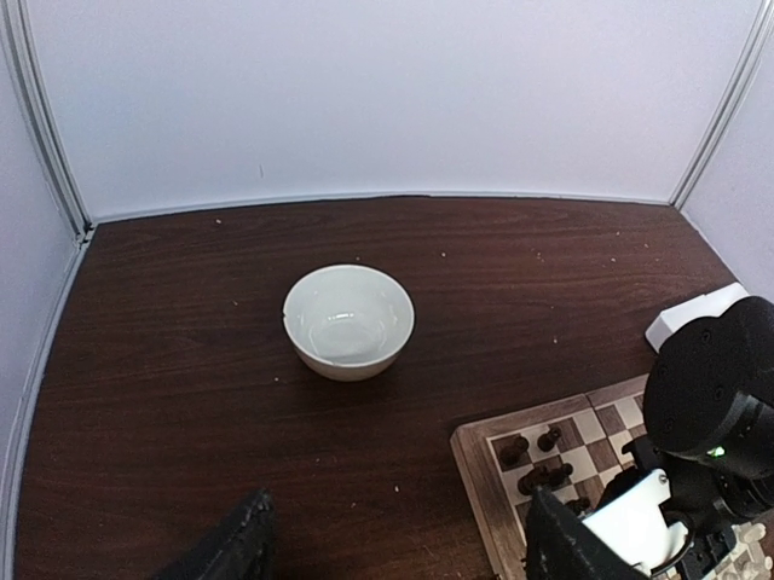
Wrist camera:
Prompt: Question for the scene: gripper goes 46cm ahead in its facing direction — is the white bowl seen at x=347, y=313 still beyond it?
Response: no

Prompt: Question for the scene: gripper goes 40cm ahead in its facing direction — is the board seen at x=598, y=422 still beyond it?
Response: no

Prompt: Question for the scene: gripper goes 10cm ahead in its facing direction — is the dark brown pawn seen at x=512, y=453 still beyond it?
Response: yes

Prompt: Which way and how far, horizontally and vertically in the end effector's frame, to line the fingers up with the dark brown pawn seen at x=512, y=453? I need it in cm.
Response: Move the gripper 9.1cm right and 15.4cm down.

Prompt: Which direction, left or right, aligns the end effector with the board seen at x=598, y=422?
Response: The answer is right.

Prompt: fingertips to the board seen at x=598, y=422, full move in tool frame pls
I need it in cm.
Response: Shift 19.1cm right, 16.5cm down and 21.1cm forward.

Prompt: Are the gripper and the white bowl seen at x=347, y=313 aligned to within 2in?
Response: no

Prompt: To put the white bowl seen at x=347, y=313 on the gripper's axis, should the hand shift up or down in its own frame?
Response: Move the gripper down.

